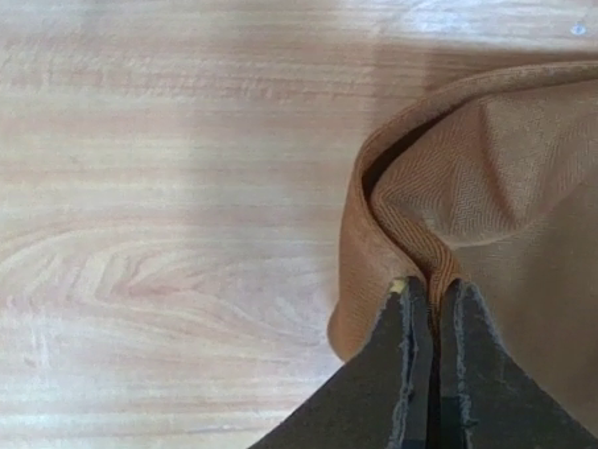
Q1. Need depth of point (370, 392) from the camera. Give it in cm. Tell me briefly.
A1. Point (370, 392) lies at roughly 9.4 cm from the camera.

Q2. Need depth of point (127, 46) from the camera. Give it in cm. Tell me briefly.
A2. Point (127, 46) lies at roughly 18.6 cm from the camera.

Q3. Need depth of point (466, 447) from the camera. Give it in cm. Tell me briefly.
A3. Point (466, 447) lies at roughly 7.7 cm from the camera.

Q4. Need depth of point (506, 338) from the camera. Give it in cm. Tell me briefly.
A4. Point (506, 338) lies at roughly 23.6 cm from the camera.

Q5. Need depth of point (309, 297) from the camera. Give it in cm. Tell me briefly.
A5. Point (309, 297) lies at roughly 23.3 cm from the camera.

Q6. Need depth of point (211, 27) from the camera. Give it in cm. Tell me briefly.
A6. Point (211, 27) lies at roughly 18.4 cm from the camera.

